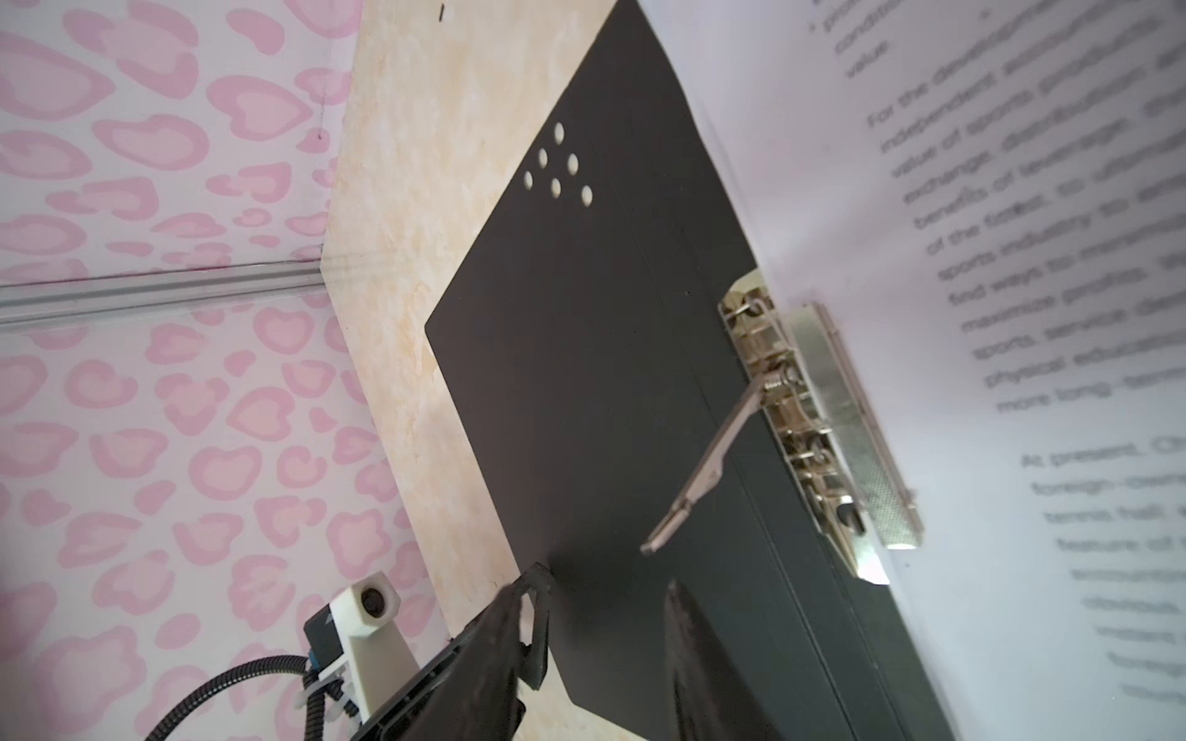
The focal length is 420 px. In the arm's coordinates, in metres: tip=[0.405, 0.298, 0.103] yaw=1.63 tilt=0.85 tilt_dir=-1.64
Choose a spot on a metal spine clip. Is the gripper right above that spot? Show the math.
Metal spine clip: at (828, 411)
Going straight down, the gripper lands at: (765, 458)
Error right in the image ≈ 0.017 m
Error up in the image ≈ 0.024 m
Image right, in the arm's axes = (cos(yaw), sin(yaw)) = (cos(1.63), sin(1.63)) = (-0.059, 0.998)
Image up, in the arm's axes = (-sin(yaw), cos(yaw)) = (-0.998, -0.059)
Move = error right × image right + error up × image up = 0.017 × (-0.059, 0.998) + 0.024 × (-0.998, -0.059) = (-0.025, 0.016) m
Target = tip + move = (0.405, 0.298) + (-0.025, 0.016) = (0.380, 0.314) m
Distance to move = √((-0.025)² + 0.016²) = 0.030 m
Lined up (within 0.02 m)? 0.030 ≥ 0.02, so no
